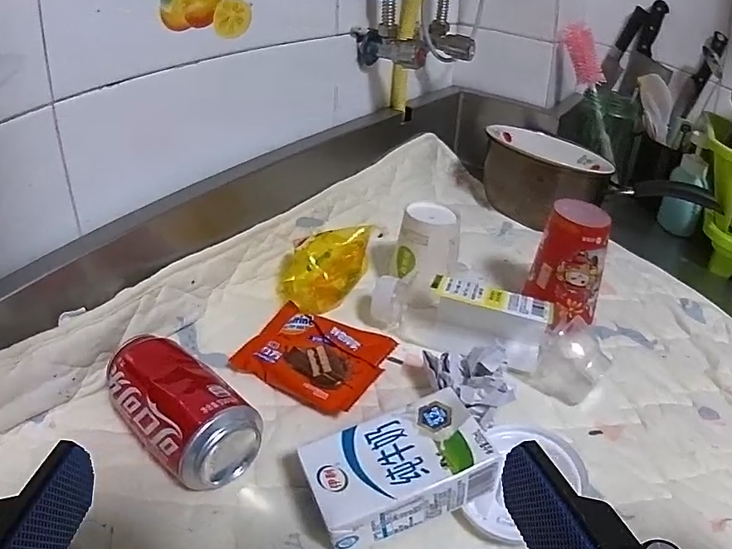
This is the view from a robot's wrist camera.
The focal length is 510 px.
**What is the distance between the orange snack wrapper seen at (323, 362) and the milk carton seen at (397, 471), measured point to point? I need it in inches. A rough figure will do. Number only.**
5

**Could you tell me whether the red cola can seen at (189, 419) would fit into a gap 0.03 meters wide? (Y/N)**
N.

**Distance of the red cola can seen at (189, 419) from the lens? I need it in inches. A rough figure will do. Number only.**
12

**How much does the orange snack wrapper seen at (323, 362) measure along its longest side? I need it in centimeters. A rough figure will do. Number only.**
10

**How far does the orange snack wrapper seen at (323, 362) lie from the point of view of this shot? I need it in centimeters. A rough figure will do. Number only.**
39

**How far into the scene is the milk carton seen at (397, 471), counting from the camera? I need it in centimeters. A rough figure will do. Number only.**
28

